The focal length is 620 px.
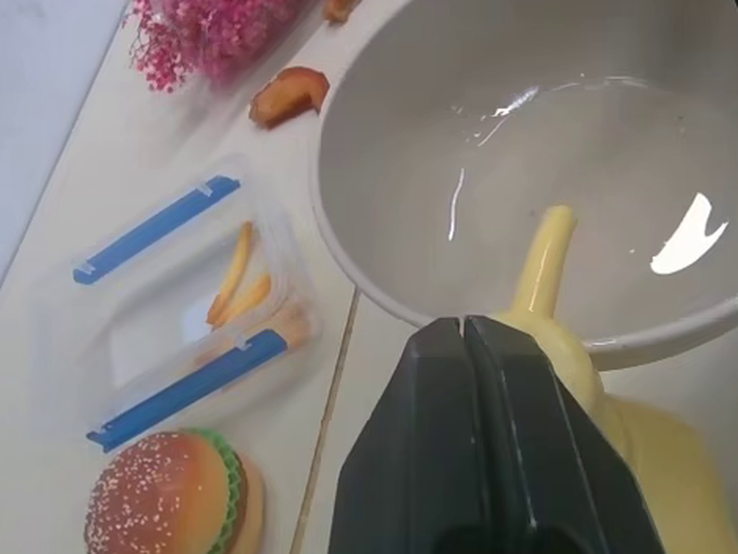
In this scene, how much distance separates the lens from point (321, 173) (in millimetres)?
181

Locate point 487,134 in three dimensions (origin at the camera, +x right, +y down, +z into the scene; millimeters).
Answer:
(41, -49, 213)

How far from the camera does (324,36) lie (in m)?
0.51

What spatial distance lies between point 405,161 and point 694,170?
0.09 metres

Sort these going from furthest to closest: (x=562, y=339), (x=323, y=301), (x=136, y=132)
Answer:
1. (x=136, y=132)
2. (x=323, y=301)
3. (x=562, y=339)

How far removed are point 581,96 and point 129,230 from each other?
0.32m

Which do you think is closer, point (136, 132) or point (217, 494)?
point (217, 494)

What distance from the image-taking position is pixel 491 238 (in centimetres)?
19.5

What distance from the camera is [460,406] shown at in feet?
0.22

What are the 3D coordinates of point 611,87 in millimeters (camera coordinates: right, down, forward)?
(79, -62, 200)

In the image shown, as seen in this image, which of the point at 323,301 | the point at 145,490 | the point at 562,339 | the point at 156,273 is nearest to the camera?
the point at 562,339

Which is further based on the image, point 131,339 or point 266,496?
point 131,339

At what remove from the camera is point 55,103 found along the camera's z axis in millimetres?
604

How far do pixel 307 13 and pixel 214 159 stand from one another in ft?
0.48

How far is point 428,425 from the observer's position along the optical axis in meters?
0.07

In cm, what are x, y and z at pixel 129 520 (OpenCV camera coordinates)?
(-11.1, 11.4, 29.5)

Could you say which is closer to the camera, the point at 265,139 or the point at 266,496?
the point at 266,496

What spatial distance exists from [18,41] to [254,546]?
50.1 cm

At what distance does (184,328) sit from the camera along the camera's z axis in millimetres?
421

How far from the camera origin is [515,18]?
19.8cm

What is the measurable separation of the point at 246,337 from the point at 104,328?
0.19 m

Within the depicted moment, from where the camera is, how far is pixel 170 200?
418 mm

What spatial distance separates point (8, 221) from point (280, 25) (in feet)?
0.96
